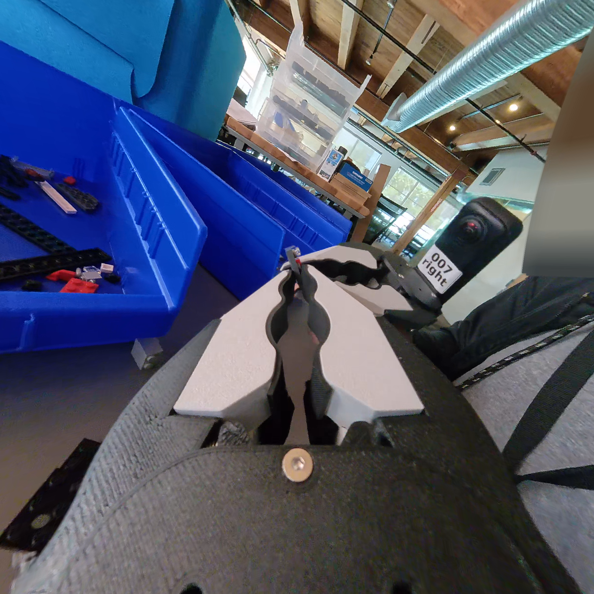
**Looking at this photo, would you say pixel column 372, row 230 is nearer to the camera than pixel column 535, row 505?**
no

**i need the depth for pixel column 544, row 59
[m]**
Approximately 2.470 meters.

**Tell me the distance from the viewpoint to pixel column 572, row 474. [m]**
Pixel column 572, row 474 sits about 0.149 meters away.

